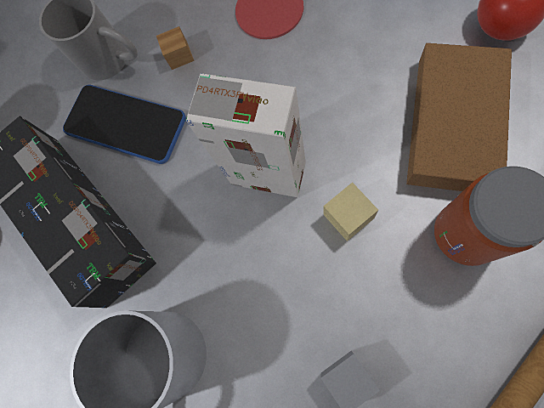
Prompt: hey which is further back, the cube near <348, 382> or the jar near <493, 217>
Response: The cube.

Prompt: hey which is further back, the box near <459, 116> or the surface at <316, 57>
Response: The surface at <316, 57>.

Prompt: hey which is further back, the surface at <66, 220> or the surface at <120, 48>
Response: The surface at <120, 48>.

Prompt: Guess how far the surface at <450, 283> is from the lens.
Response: 41.5 centimeters.

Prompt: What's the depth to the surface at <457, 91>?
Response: 42.9 centimeters.

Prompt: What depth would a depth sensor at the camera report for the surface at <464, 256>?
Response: 38.2 centimeters.

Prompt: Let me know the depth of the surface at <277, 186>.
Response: 43.4 centimeters.

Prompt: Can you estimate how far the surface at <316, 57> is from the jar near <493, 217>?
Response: 29.1 centimeters.

